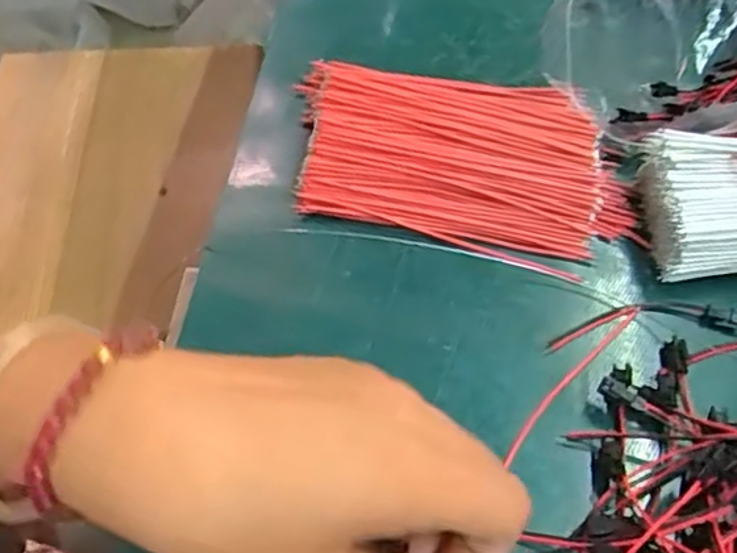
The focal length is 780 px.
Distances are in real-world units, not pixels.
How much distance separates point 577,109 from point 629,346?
13.2cm

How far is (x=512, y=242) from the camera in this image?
381 millimetres

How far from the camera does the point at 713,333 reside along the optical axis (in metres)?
0.357

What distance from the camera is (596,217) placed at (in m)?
0.384

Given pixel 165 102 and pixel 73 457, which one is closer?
pixel 73 457

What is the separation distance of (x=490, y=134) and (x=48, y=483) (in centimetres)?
27.2

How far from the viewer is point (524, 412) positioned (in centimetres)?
33.3

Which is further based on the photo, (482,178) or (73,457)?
(482,178)

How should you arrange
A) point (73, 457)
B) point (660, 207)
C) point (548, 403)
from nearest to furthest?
point (73, 457), point (548, 403), point (660, 207)

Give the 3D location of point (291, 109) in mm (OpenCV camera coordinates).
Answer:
(-43, -94, 438)

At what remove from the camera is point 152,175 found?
70.4 cm

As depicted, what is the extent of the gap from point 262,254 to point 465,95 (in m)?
0.137

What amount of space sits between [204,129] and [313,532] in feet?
1.869

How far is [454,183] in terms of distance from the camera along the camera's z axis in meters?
0.388

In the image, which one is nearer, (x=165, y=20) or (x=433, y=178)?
(x=433, y=178)

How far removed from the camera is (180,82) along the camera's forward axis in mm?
757

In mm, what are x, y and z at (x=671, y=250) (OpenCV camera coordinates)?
(141, -12, 362)

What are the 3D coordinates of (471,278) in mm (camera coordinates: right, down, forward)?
(49, 1, 367)

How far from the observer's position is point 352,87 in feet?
1.356

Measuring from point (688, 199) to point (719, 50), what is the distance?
14.6 centimetres

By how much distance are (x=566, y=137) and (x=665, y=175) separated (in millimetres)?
52

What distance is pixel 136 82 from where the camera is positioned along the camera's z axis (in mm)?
764

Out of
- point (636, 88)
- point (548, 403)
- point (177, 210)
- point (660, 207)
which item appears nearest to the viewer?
point (548, 403)
